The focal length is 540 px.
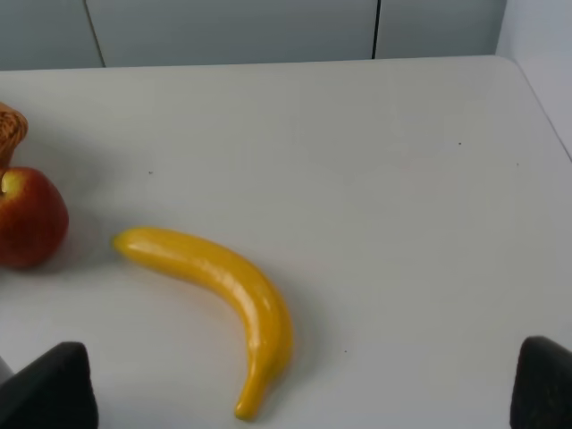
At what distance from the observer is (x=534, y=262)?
46.8cm

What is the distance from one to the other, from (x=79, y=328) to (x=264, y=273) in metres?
0.15

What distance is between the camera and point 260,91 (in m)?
0.62

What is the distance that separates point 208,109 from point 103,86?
5.15 inches

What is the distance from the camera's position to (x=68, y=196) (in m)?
0.52

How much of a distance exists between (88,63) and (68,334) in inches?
20.98

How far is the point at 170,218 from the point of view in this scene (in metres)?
0.50

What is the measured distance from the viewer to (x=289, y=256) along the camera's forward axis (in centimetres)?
47.2

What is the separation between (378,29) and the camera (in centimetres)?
77.0

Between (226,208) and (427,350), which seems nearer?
(427,350)

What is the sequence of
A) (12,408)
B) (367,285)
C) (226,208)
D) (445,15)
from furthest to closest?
1. (445,15)
2. (226,208)
3. (367,285)
4. (12,408)

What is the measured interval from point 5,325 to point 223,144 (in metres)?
0.26

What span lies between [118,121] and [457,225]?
36.4 centimetres

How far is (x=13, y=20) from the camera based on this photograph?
30.64 inches

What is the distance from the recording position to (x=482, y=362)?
0.41 m

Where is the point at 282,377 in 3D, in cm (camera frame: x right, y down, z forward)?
(-0.4, 11.9, 40.1)

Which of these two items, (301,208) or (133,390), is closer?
(133,390)

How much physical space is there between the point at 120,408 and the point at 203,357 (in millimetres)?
66

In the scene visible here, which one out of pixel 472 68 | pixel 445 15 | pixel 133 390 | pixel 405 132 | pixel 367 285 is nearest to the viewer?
pixel 133 390

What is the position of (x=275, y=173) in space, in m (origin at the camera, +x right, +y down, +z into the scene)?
(-0.012, -0.042, 0.537)

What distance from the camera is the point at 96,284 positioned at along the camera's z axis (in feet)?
1.49

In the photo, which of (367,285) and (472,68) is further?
(472,68)

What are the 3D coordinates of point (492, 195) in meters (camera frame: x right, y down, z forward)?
(0.194, -0.020, 0.519)
